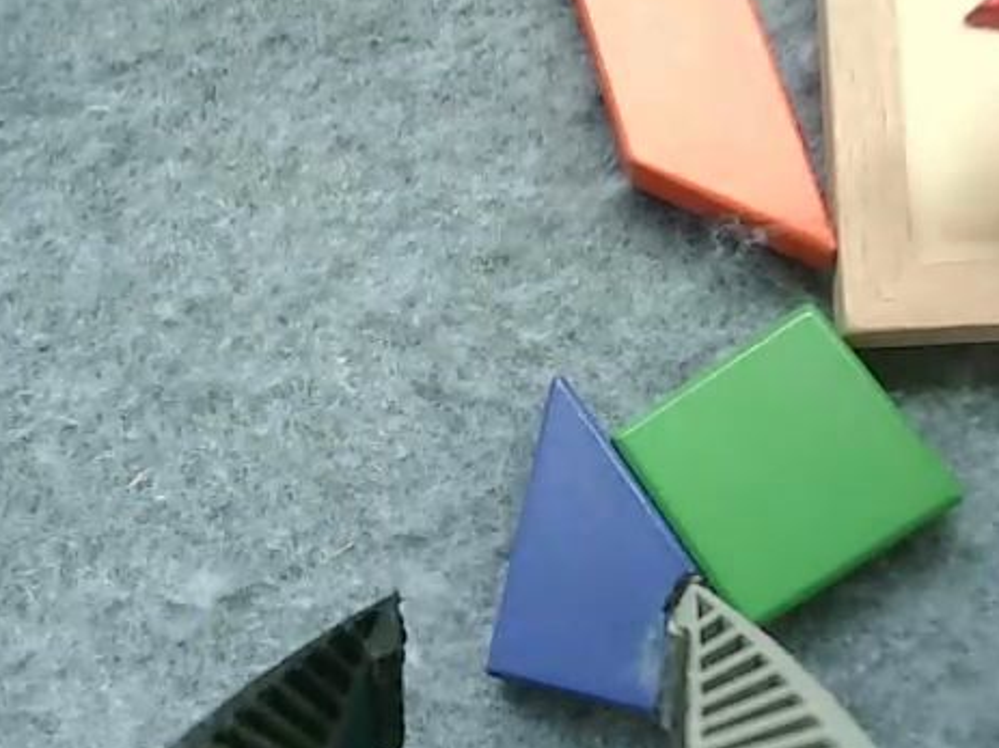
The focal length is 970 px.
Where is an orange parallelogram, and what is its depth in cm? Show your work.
Position in the image: (708, 139)
Endpoints: (617, 142), (783, 87)
Apparent size = √((783 - 617)² + (142 - 87)²) = 175 px
True size ≈ 2.6 cm
Distance = focal length × true size / apparent size = 970 × 2.6 / 175 = 14.4 cm
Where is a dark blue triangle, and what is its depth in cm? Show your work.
Position in the image: (598, 559)
Endpoints: (517, 524), (692, 566)
Apparent size = √((692 - 517)² + (566 - 524)²) = 180 px
True size ≈ 2.6 cm
Distance = focal length × true size / apparent size = 970 × 2.6 / 180 = 14.0 cm
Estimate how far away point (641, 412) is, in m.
0.153
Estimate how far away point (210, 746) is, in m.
0.097
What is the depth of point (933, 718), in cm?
13.6
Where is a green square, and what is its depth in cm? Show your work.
Position in the image: (782, 462)
Endpoints: (681, 537), (889, 398)
Apparent size = √((889 - 681)² + (537 - 398)²) = 250 px
True size ≈ 3.4 cm
Distance = focal length × true size / apparent size = 970 × 3.4 / 250 = 13.2 cm
